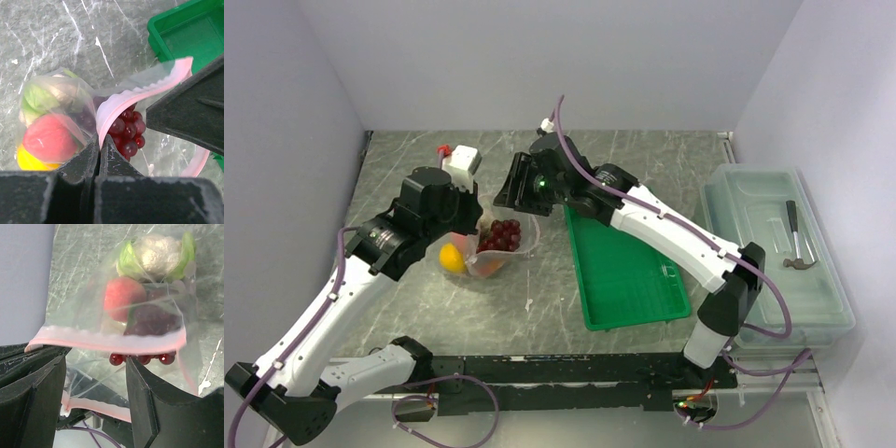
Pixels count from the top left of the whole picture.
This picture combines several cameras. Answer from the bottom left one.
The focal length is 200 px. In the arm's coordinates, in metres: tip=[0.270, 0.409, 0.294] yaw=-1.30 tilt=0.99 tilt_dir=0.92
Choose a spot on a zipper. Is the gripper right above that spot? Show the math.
Zipper: pixel (107, 340)
Spot straight below the gripper: (210, 329)
Offset right in the picture ≈ -0.001 m
Offset up in the picture ≈ 0.013 m (measured in the arm's xy plane; from this camera angle, the point appears below the landing spot)
Picture right, in the arm's axes = (cos(yaw), sin(yaw)) = (cos(-1.30), sin(-1.30)) = (0.267, -0.964)
Picture up, in the arm's axes = (-sin(yaw), cos(yaw)) = (0.964, 0.267)
Move = offset right × picture right + offset up × picture up = -0.001 × (0.267, -0.964) + 0.013 × (0.964, 0.267) = (0.012, 0.004) m
Target = tip + move = (0.270, 0.409) + (0.012, 0.004) = (0.282, 0.413) m
Distance to move = √(0.012² + 0.004²) = 0.013 m
Lined up (within 0.02 m)? 0.013 < 0.02, so yes
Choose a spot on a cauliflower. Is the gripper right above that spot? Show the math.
Cauliflower: pixel (156, 252)
Spot straight below the gripper: (210, 329)
Offset right in the picture ≈ -0.053 m
Offset up in the picture ≈ 0.117 m
Picture right, in the arm's axes = (cos(yaw), sin(yaw)) = (cos(-1.30), sin(-1.30)) = (0.267, -0.964)
Picture up, in the arm's axes = (-sin(yaw), cos(yaw)) = (0.964, 0.267)
Move = offset right × picture right + offset up × picture up = -0.053 × (0.267, -0.964) + 0.117 × (0.964, 0.267) = (0.099, 0.082) m
Target = tip + move = (0.270, 0.409) + (0.099, 0.082) = (0.369, 0.491) m
Distance to move = √(0.099² + 0.082²) = 0.129 m
Lined up (within 0.02 m)? 0.129 ≥ 0.02, so no
